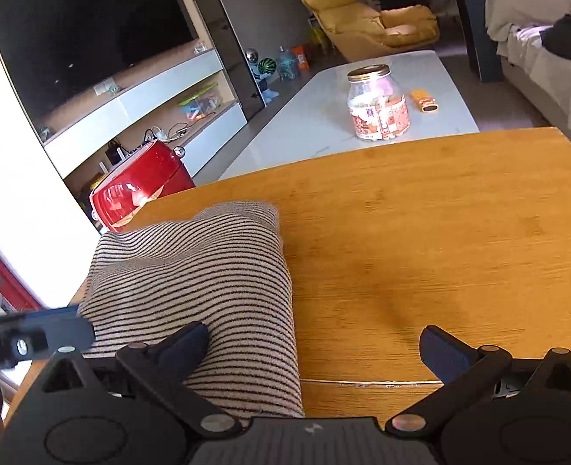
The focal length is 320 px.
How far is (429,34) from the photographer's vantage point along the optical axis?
1.776 metres

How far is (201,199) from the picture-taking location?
0.411 meters

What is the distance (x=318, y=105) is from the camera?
981 millimetres

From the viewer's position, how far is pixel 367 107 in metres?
0.580

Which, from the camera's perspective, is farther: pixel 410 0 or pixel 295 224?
pixel 410 0

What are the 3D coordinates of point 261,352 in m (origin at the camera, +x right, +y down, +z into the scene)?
(-0.010, 0.045, 0.117)

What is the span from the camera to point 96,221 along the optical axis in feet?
4.952

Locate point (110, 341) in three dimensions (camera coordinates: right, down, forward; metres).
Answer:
(-0.088, 0.052, 0.138)

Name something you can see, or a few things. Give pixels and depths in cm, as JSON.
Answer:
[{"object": "worktop", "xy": [462, 235], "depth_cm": 19.6}]

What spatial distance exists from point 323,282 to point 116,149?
6.908 ft

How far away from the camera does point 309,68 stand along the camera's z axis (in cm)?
397.1

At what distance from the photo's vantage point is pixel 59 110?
1369 millimetres

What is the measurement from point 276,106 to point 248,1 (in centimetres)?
169.4

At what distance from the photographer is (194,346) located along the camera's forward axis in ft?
0.367

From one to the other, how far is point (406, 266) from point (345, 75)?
125.7cm

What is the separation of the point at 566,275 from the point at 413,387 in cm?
11.5

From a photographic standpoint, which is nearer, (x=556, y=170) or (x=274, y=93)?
(x=556, y=170)

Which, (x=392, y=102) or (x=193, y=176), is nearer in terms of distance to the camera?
(x=392, y=102)
